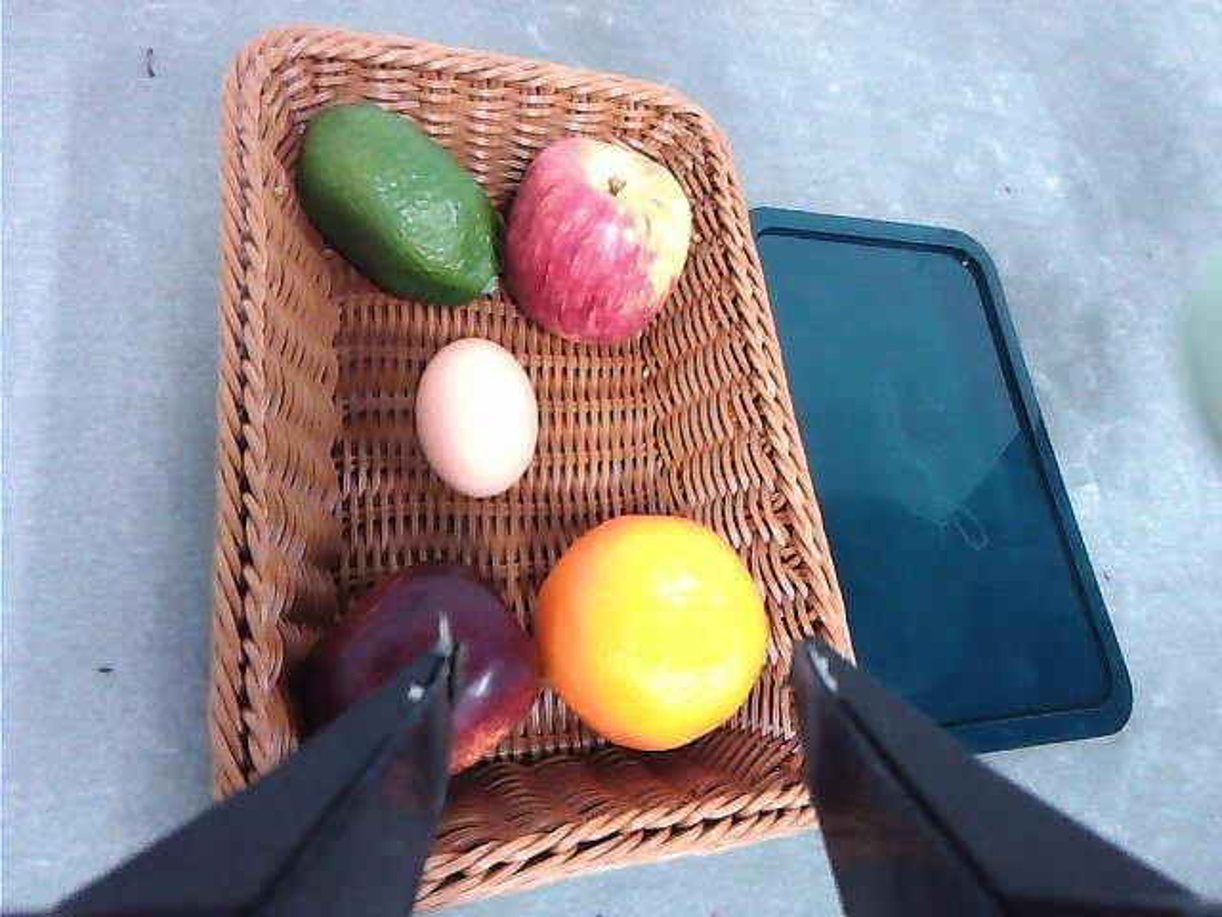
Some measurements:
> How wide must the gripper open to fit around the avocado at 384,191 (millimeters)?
roughly 55 millimeters
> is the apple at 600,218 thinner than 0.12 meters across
yep
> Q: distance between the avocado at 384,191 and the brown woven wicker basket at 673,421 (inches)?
roughly 5.6 inches
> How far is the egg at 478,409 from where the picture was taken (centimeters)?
roughly 30.1 centimeters
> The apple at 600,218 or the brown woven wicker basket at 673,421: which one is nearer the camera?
the apple
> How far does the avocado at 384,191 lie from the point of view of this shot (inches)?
roughly 12.1 inches
